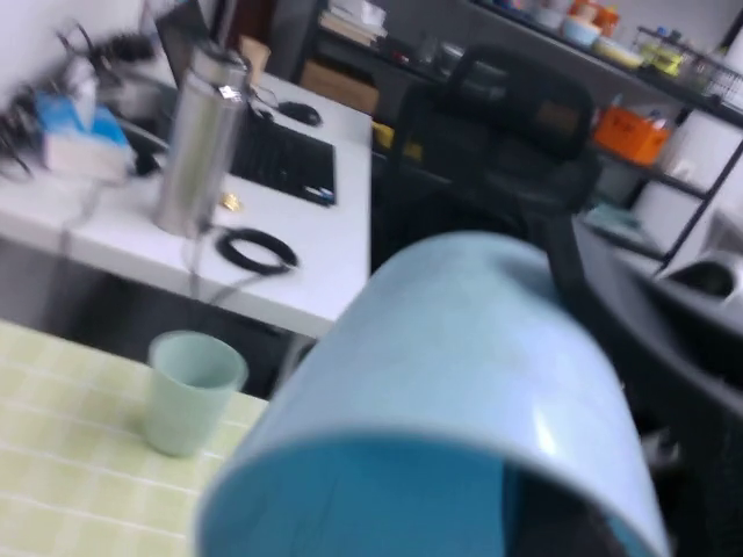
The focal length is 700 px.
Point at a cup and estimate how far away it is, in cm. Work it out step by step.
Pixel: (197, 370)
Opposite edges: (192, 454), (200, 333)
Size in pixels = sqrt((200 - 192)^2 + (454 - 333)^2) = 121 px
Actual size ≈ 11.4 cm
Distance = focal length * actual size / size in pixels = 700 * 11.4 / 121 = 66.0 cm
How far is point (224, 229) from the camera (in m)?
1.203
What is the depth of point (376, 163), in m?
2.330
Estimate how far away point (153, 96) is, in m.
1.430
